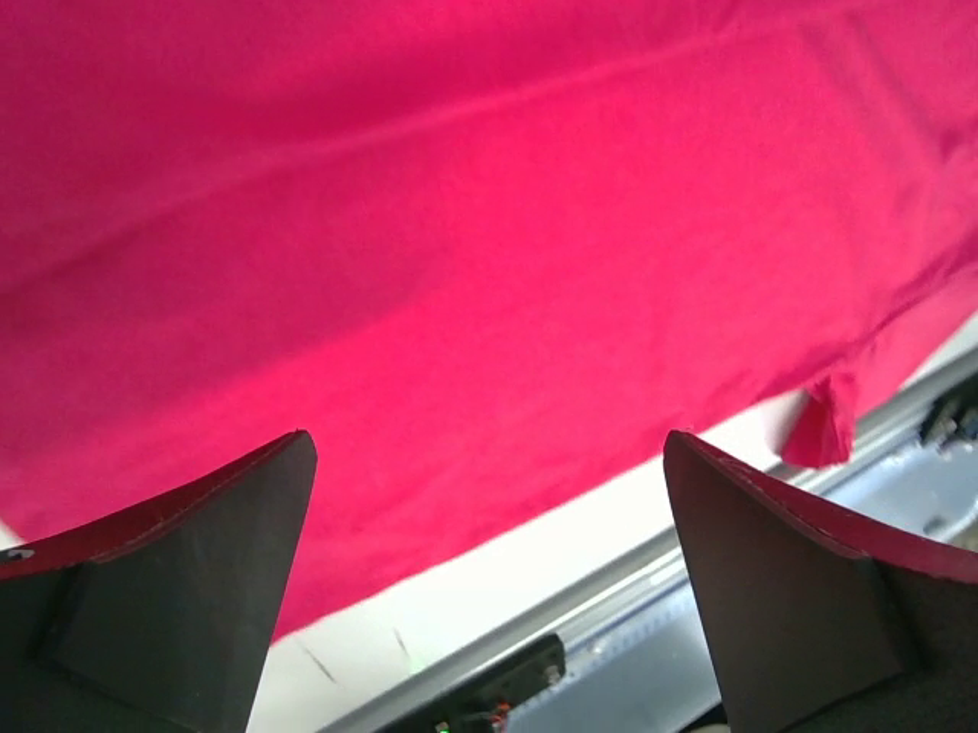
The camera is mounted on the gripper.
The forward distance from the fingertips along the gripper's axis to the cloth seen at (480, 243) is 7.9 cm.
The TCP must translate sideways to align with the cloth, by 0.3 cm left.
